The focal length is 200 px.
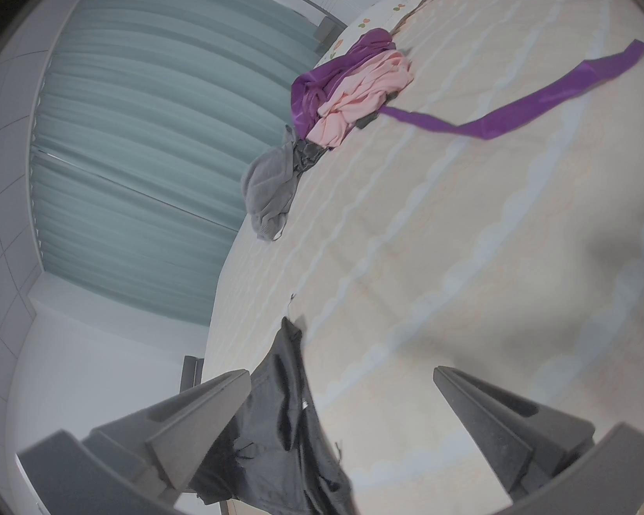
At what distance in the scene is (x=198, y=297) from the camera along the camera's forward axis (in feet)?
7.05

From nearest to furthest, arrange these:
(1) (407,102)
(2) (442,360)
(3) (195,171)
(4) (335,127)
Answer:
(2) (442,360)
(1) (407,102)
(4) (335,127)
(3) (195,171)

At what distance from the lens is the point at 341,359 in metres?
0.16

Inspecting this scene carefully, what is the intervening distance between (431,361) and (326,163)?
37.1 centimetres

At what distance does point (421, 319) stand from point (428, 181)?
0.11 m

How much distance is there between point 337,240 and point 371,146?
144mm

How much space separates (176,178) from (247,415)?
1758mm

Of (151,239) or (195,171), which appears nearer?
(195,171)

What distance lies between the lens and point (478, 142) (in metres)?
0.12

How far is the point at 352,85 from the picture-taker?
272 millimetres

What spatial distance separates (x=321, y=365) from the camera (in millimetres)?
183

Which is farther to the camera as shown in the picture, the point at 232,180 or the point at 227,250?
the point at 227,250

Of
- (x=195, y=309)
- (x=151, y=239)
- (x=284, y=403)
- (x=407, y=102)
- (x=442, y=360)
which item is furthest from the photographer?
(x=195, y=309)

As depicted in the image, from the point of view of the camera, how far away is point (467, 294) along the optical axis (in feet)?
0.32

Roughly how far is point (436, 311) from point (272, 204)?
1.387ft

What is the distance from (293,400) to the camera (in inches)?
7.25

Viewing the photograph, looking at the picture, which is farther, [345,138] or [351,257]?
[345,138]

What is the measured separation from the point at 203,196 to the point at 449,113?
1.79 metres

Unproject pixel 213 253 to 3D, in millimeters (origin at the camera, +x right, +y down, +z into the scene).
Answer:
(-1056, -48, 1857)

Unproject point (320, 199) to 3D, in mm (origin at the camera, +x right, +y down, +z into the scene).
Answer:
(-2, -96, 328)

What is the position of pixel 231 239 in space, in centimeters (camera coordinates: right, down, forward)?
(-84.3, -17.2, 180.6)

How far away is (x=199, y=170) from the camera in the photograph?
138.6cm

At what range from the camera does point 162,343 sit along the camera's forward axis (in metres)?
1.99
